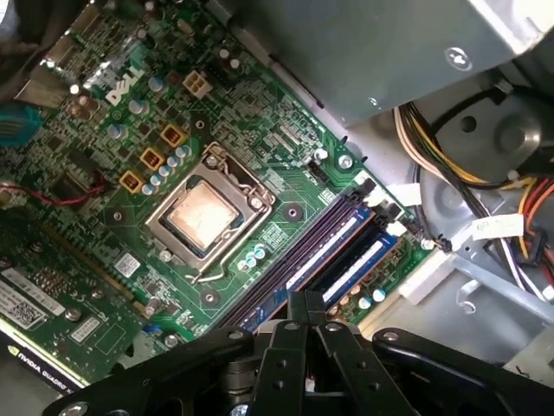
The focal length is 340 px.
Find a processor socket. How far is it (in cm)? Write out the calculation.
Location: (220, 203)
Opposite edges: (176, 256), (247, 170)
Size in pixels = √((247 − 176)² + (256 − 170)²) = 112 px
True size ≈ 6.7 cm
Distance from the camera = focal length × true size ÷ size in pixels = 340 × 6.7 ÷ 112 = 20.3 cm
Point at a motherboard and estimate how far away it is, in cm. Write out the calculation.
Location: (182, 173)
Opposite edges: (103, 285), (293, 94)
Size in pixels = √((293 − 103)² + (285 − 94)²) = 269 px
True size ≈ 15.8 cm
Distance from the camera = focal length × true size ÷ size in pixels = 340 × 15.8 ÷ 269 = 20.0 cm
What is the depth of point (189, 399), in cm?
9.4
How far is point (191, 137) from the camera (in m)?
0.200
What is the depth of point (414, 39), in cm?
8.0
